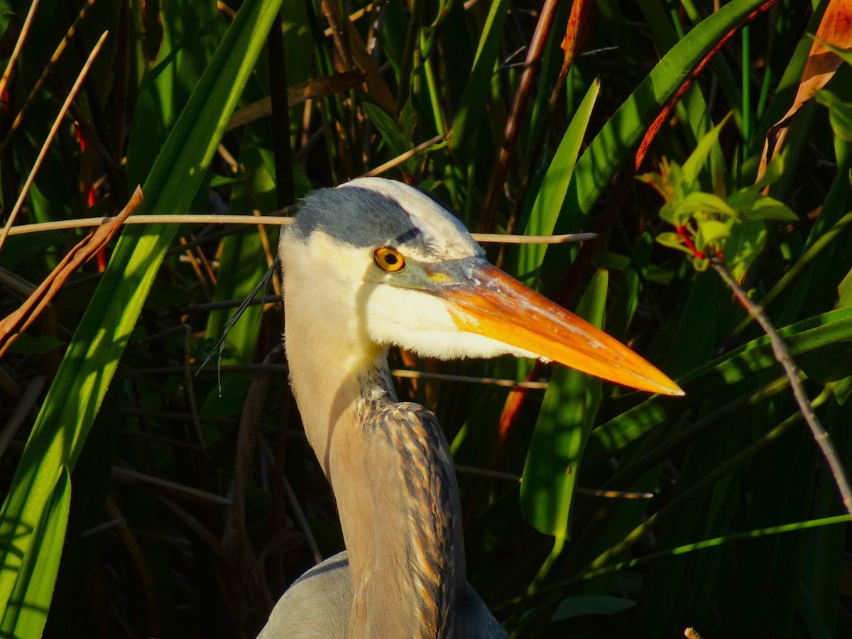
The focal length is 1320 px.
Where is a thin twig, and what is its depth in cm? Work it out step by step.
Pixel: (277, 220)
Opposite edges: (13, 228), (592, 237)
Span in pixels = sqrt((592 - 13)^2 + (237 - 228)^2) = 579 px
Real span ≈ 32.0 cm
Depth = focal length * real span / span in pixels = 1320 * 32.0 / 579 = 73.0 cm
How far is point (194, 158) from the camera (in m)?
0.742
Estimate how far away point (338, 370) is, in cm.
77.8
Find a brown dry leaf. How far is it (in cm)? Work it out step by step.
Pixel: (298, 96)
Opposite edges: (228, 122), (365, 74)
Span in pixels = sqrt((365 - 228)^2 + (122 - 74)^2) = 145 px
Real span ≈ 9.7 cm
Depth = focal length * real span / span in pixels = 1320 * 9.7 / 145 = 88.3 cm
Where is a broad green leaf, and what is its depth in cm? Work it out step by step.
Pixel: (561, 431)
Opposite edges: (541, 531), (602, 270)
Span in pixels = sqrt((602 - 541)^2 + (531 - 270)^2) = 268 px
Real span ≈ 15.8 cm
Depth = focal length * real span / span in pixels = 1320 * 15.8 / 268 = 77.8 cm
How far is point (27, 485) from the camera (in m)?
0.728
